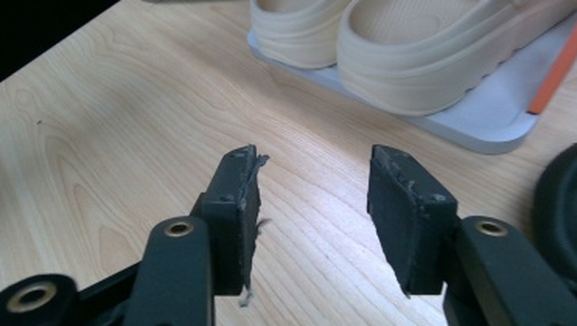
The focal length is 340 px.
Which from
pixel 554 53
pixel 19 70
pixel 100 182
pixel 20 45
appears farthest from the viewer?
pixel 20 45

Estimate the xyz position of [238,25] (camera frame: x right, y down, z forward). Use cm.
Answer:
(-5.3, -14.5, 35.2)

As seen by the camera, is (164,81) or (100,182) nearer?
(100,182)

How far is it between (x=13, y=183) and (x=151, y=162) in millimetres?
145

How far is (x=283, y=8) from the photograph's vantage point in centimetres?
26.7

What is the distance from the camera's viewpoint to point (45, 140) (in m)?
0.327

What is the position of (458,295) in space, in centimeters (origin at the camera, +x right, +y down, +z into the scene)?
(3.6, 2.8, 7.2)

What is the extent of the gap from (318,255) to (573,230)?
12.0cm

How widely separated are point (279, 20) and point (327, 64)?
50 mm

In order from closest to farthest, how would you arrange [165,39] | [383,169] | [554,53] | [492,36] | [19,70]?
[383,169]
[492,36]
[554,53]
[165,39]
[19,70]

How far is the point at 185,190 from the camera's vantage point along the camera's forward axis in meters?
0.247

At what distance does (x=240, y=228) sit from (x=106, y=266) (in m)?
0.198

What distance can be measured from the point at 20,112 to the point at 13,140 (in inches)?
1.75

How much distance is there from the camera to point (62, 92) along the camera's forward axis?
1.210ft

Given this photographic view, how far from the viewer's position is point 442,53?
0.182 m

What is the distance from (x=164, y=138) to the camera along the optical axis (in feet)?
0.929

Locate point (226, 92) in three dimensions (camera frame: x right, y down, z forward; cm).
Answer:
(-5.5, -6.2, 29.6)

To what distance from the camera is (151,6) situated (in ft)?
1.411

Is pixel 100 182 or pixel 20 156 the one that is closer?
pixel 100 182

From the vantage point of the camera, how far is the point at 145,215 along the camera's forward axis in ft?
0.799

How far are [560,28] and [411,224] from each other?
0.240 metres

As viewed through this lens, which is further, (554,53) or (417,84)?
(554,53)

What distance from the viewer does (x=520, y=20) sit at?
0.198 m
